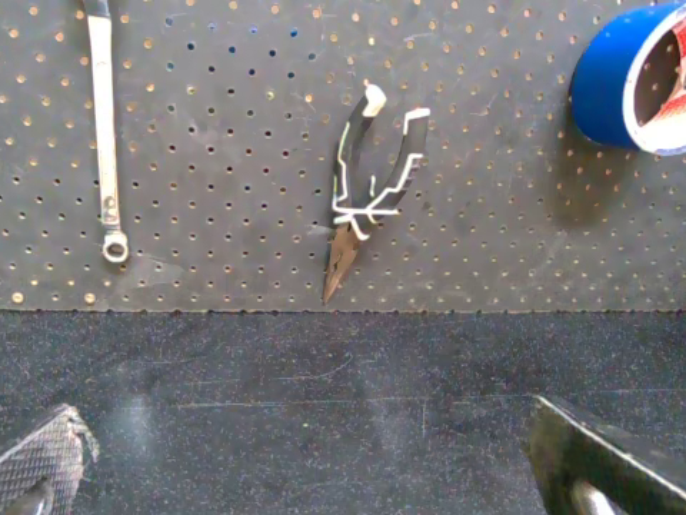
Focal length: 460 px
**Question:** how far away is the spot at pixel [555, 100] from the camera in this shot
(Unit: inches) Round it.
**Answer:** 14in

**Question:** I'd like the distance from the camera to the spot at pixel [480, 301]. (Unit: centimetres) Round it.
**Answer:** 42cm

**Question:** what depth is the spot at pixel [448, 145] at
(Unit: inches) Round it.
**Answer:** 14in

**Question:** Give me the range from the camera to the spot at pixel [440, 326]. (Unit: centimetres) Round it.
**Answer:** 40cm

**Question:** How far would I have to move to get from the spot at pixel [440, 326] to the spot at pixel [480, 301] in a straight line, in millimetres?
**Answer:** 50mm

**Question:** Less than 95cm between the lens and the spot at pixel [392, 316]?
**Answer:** Yes

